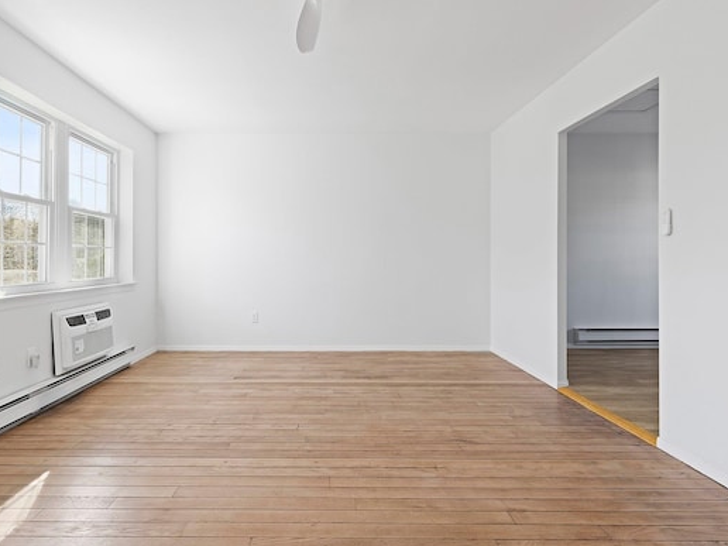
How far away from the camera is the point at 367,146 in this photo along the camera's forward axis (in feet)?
16.6

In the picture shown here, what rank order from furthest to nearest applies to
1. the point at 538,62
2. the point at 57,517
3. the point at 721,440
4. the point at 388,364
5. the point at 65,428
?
the point at 388,364 > the point at 538,62 > the point at 65,428 > the point at 721,440 > the point at 57,517

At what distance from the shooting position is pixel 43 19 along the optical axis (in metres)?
2.48

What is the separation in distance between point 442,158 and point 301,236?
73.0 inches

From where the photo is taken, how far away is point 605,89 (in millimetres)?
3029

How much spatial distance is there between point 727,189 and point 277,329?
4.03 metres

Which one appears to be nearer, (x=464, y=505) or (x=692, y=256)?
(x=464, y=505)

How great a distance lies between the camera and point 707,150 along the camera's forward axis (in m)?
2.26

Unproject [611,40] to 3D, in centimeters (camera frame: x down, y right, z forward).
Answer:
(-150, 158, 295)

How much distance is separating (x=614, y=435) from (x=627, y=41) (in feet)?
7.82

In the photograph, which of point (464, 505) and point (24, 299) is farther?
point (24, 299)

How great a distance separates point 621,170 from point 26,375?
632 centimetres

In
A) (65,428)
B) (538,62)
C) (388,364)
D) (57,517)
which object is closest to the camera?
(57,517)

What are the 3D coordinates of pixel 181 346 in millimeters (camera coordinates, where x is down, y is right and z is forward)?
(839, -2099, 4917)

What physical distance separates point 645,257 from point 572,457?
13.3ft

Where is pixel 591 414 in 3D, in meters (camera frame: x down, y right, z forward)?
(0.95, 1.53, 3.13)

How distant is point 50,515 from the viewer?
1723 millimetres

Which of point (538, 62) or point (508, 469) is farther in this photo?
point (538, 62)

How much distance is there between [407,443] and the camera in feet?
8.35

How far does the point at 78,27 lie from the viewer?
2.58 metres

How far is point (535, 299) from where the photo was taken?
4.09 metres

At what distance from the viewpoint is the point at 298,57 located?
10.2ft

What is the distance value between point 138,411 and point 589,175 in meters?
5.44
